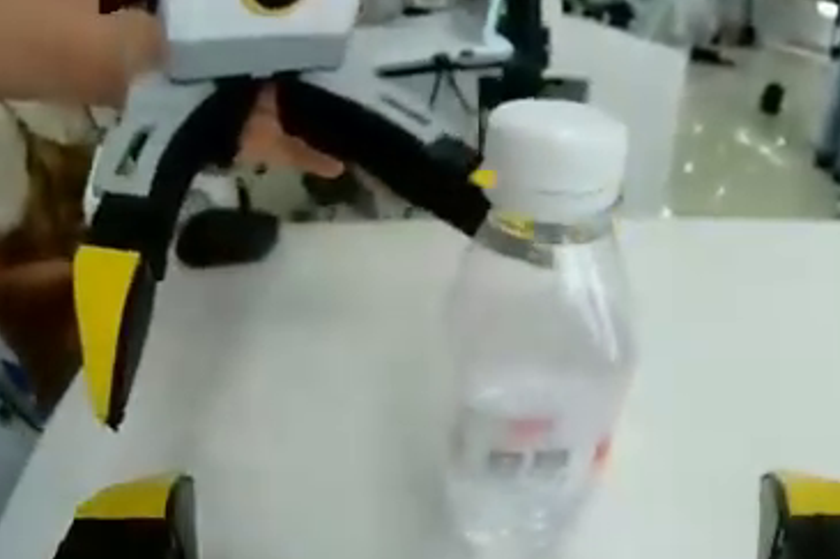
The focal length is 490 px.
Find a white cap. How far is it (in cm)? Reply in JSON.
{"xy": [555, 152], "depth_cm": 10.5}
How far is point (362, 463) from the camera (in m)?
0.229
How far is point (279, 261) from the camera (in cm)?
38.6
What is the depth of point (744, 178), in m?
2.751
